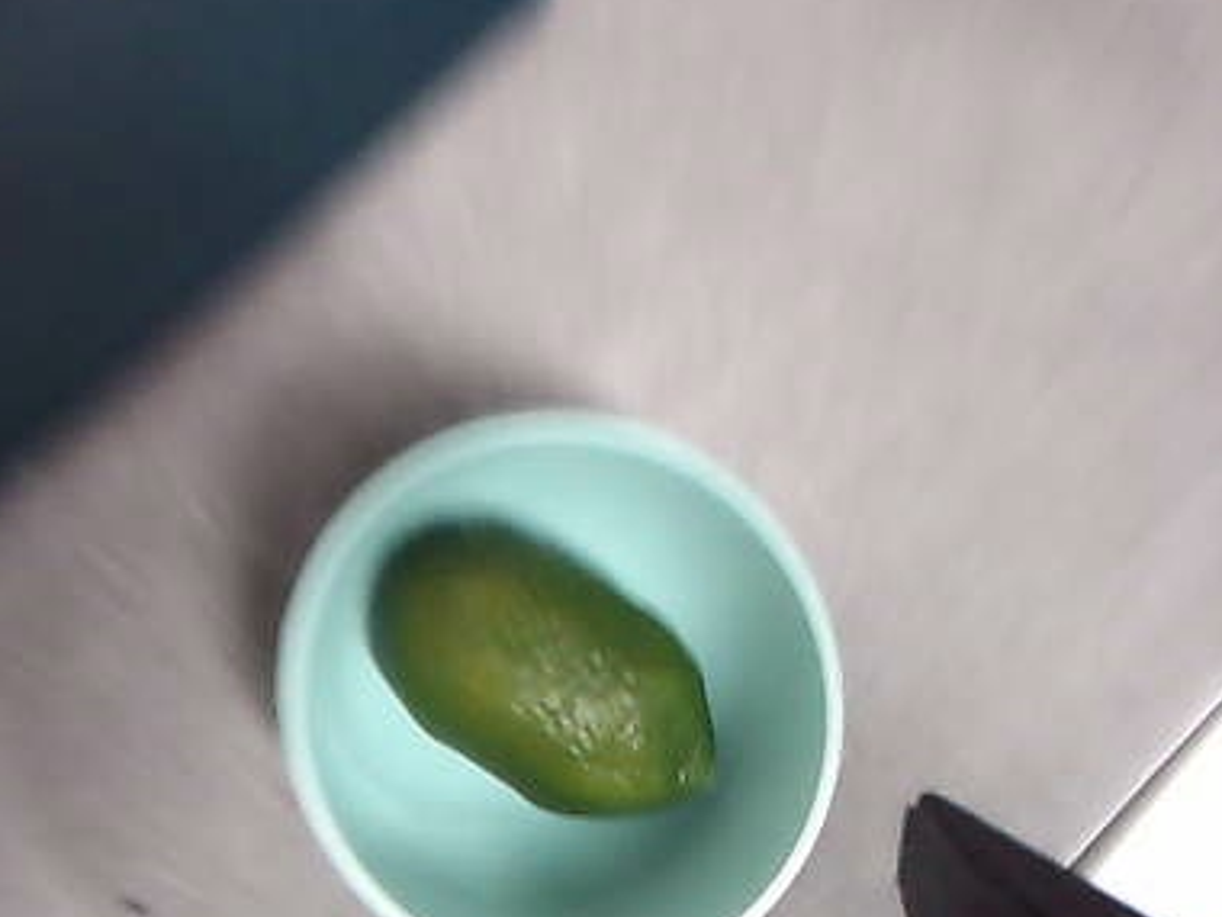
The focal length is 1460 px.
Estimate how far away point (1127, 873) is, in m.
0.374
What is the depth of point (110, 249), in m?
0.383
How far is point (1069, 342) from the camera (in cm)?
40.1
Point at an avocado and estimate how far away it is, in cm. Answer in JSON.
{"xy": [522, 661], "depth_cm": 32.6}
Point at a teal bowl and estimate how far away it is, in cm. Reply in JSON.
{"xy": [528, 896], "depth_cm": 33.9}
